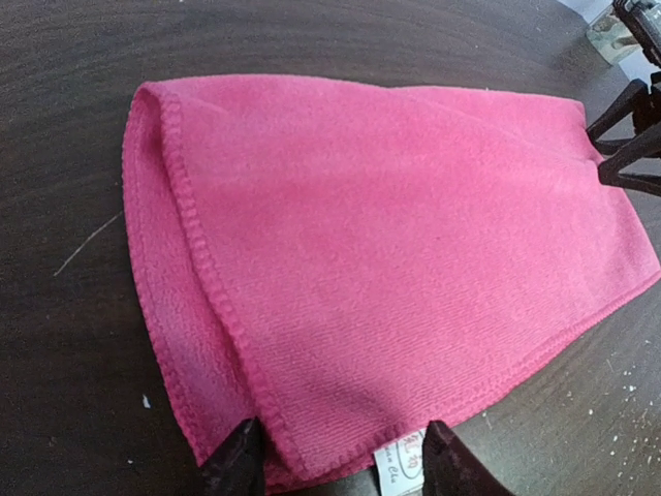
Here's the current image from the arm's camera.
Taking depth into account, pixel column 328, row 351 and pixel column 210, row 470 are 5.1 centimeters apart.
Relative to the camera, pixel column 479, row 258 sits at a depth of 13.5 centimeters.
The distance between the lens and pixel column 328, row 351 is 10.4 centimeters.
The real-world distance between pixel column 539, row 245 and pixel column 403, row 254 is approximately 8.0 centimeters.
